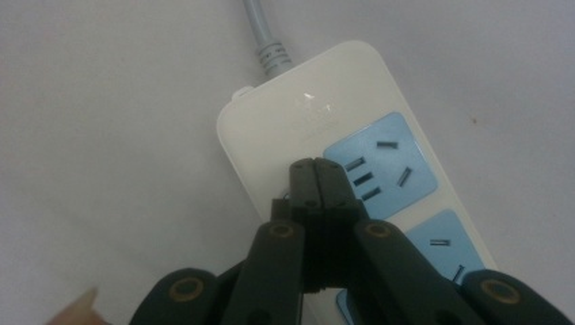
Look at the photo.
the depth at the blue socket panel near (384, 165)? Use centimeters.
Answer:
About 11.1 cm
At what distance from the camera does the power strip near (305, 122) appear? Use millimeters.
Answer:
About 111 mm
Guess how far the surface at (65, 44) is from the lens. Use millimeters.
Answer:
About 137 mm
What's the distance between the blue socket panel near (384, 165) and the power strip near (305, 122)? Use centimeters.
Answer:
About 3.4 cm
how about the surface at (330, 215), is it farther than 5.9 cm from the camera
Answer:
Yes
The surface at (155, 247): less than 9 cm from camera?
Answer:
No
